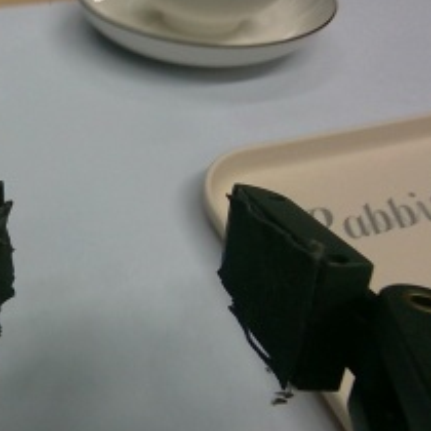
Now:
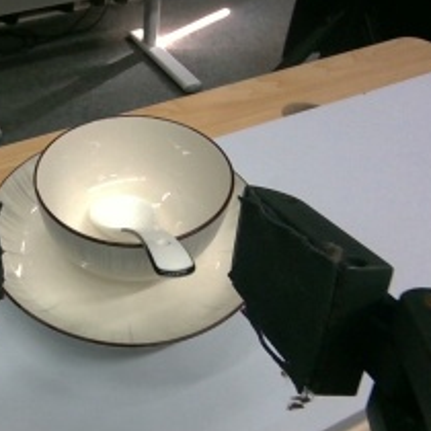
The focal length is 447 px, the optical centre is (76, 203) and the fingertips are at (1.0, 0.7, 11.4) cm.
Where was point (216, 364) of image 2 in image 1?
[292, 87]
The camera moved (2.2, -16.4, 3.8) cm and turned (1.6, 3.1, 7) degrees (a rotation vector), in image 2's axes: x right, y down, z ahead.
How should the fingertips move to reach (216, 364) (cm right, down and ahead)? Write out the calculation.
In image 1: (292, 87)
Lens distortion: small
Corrected for the turn = (292, 87) rotated by (-1.6, -3.1, -7) degrees = (247, 80)
Parallax in y = 80 − 364 = -284 px
Pixels from centre = 80 − 203 = -123 px
Depth = (focal length × move down − pixels from centre × move ahead) ÷ parallax = (447 × (-16.4) − (-123) × 3.8) ÷ (-284) = (-7330.8 − (-467.4)) ÷ (-284) = -6863.4 ÷ (-284) = 24.2 cm
Right of the camera = (x − centre x) × depth ÷ focal length = (216 − 76) × 24.2 ÷ 447 = 7.6 cm
Down from the camera = (y − centre y) × depth ÷ focal length = (364 − 203) × 24.2 ÷ 447 = 8.7 cm
Offset = (right, down, depth) − fingertips = (7.6, 8.7, 24.2) − (1.0, 0.7, 11.4) = (6.6, 8.0, 12.8) cm
Between the fingers? no
